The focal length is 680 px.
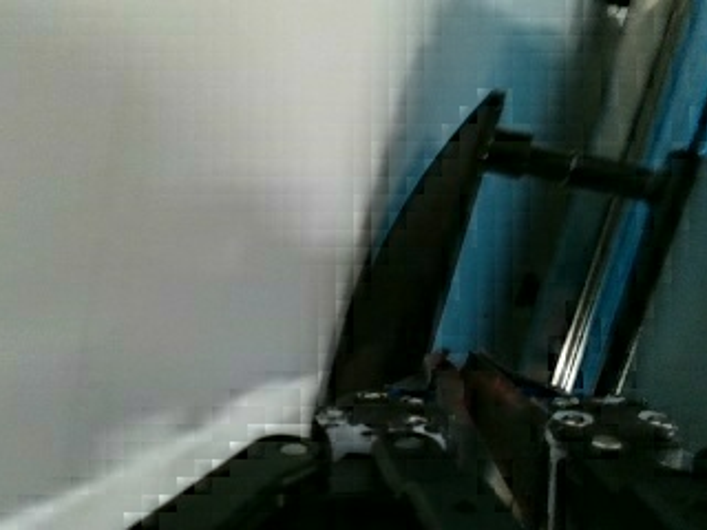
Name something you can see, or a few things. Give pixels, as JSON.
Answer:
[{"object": "handle", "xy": [416, 266]}]

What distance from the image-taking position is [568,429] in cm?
12.1

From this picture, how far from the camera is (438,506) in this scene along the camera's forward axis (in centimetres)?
8.3

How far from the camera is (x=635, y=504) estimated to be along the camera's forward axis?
0.272ft

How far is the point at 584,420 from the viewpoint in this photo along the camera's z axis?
5.00 inches
